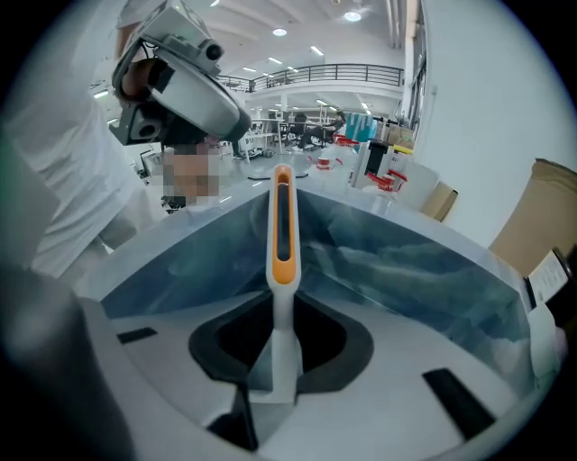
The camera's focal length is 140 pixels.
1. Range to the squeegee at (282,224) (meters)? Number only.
0.125
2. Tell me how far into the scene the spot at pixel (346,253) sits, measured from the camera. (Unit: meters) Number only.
0.151
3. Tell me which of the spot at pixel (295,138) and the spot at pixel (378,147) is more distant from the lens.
spot at pixel (295,138)
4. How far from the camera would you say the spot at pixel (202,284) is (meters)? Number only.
0.114
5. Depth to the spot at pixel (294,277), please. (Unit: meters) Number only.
0.107
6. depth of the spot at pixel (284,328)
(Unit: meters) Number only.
0.099
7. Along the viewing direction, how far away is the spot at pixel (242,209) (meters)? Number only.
0.123
